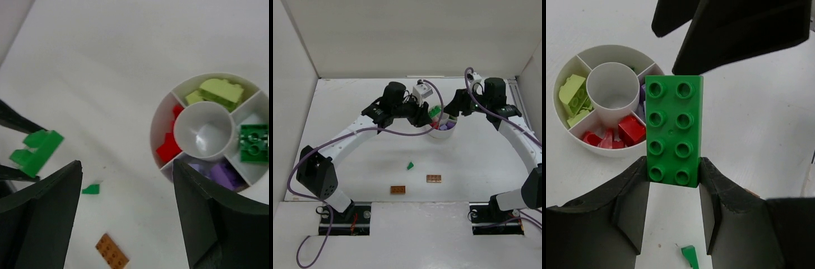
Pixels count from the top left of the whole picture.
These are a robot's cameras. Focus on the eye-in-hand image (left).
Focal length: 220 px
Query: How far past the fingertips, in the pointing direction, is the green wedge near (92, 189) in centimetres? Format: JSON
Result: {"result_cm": 11.3}
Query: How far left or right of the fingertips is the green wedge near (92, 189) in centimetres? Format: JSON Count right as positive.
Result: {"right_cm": -7.6}
